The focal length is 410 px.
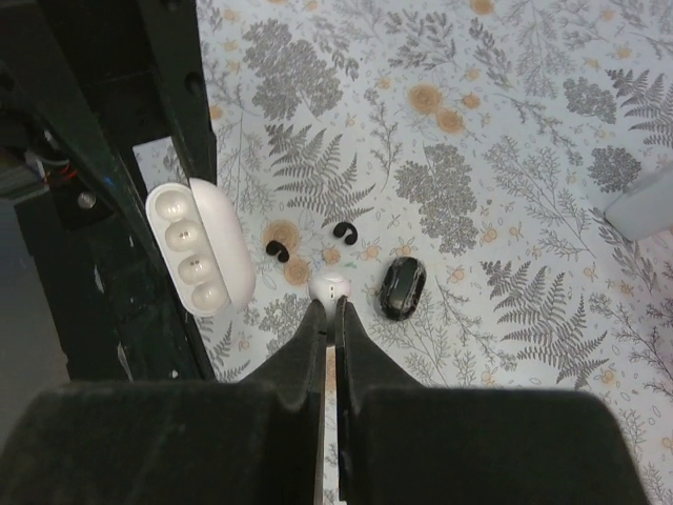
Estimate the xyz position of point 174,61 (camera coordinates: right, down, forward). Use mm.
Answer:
(-68, -81, 171)

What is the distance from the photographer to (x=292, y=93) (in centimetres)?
48.9

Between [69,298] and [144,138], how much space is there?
284 mm

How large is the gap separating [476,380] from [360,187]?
23.5 centimetres

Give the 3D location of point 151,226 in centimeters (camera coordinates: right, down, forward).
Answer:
(-8.3, -1.4, 18.5)

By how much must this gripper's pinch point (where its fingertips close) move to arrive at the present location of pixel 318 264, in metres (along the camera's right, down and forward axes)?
(-0.018, -0.011, 0.288)

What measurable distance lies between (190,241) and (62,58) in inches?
3.32

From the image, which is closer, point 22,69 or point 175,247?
point 22,69

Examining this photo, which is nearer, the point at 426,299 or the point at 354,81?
the point at 426,299

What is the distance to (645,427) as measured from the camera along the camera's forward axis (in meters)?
0.400

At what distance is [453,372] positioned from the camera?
0.412 metres

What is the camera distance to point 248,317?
42.3cm

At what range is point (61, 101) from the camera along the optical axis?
0.159 metres

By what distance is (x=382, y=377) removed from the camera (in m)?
0.082

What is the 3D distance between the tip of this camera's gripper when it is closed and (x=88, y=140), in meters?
0.123

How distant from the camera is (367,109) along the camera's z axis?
484mm

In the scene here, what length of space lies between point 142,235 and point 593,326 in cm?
43.4

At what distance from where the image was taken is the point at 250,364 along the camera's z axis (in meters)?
0.412

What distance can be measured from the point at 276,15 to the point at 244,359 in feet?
1.378

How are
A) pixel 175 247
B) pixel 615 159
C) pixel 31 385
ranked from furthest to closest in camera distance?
pixel 615 159 > pixel 31 385 > pixel 175 247

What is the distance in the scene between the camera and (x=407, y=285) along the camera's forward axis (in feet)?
1.336

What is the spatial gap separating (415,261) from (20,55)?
0.340 meters

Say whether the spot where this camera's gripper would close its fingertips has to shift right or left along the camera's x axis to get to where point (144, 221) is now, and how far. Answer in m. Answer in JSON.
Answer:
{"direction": "left", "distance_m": 0.087}

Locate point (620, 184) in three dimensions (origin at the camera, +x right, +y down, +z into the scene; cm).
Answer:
(32.2, -8.2, 46.4)

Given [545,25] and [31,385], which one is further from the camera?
[545,25]

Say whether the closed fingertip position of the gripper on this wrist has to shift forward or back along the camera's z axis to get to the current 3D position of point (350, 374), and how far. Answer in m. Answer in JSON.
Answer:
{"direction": "back", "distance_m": 0.066}

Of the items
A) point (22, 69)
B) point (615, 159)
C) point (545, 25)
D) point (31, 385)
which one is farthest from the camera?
point (545, 25)
